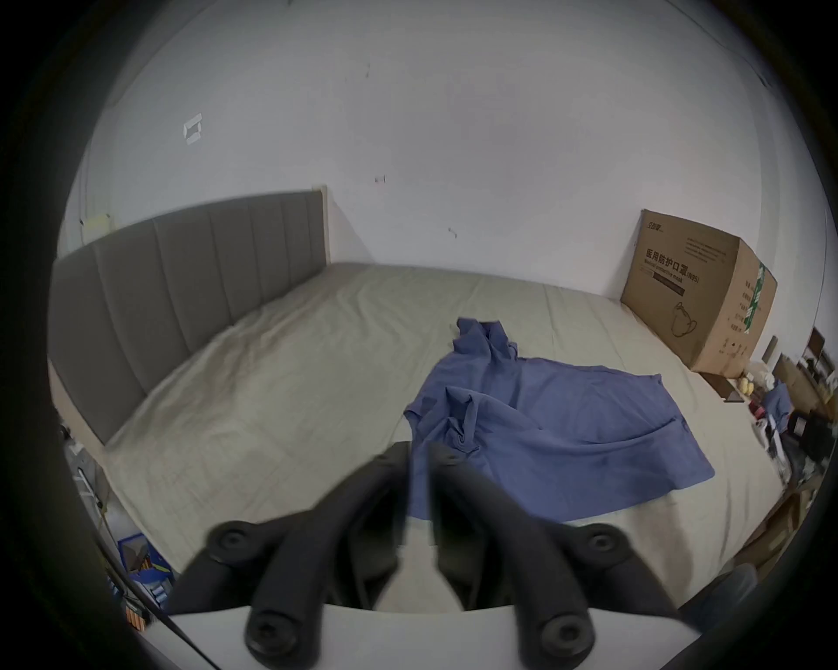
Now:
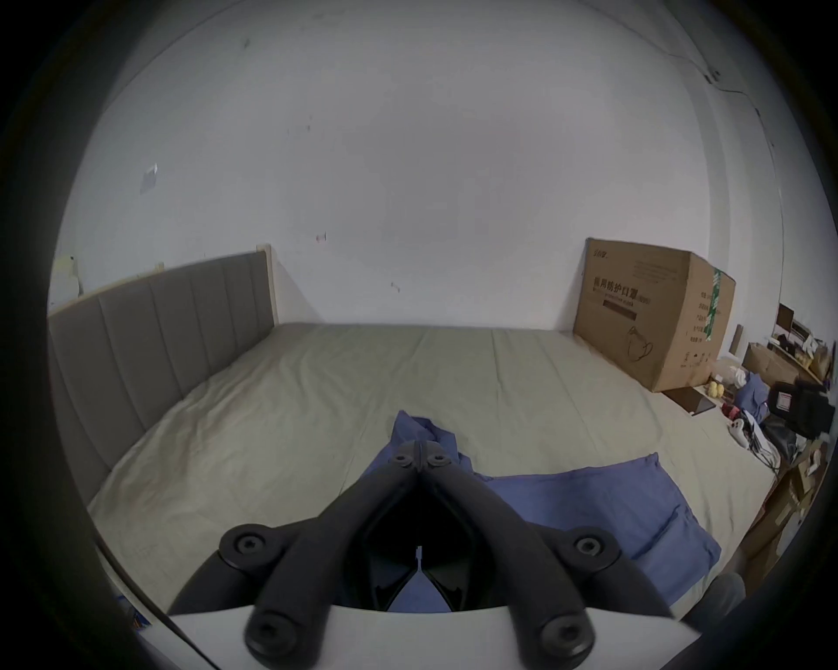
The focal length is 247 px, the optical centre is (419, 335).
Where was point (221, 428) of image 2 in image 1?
[277, 349]
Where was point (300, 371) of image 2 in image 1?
[358, 302]
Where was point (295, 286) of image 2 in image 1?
[350, 226]
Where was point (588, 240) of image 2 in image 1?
[643, 211]
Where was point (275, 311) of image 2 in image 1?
[328, 250]
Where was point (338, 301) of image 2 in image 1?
[394, 243]
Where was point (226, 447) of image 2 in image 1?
[282, 366]
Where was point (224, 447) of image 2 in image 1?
[279, 366]
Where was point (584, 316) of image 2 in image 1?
[633, 286]
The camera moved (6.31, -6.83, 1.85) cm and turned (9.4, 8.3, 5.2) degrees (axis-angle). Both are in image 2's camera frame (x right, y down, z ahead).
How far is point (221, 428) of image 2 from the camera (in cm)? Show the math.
Same point in image 1: (277, 349)
Lens distortion: too large to triangulate
Estimated depth ≈ 41.3 cm
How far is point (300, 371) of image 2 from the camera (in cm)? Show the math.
Same point in image 1: (358, 302)
Lens distortion: too large to triangulate
Estimated depth ≈ 68.2 cm
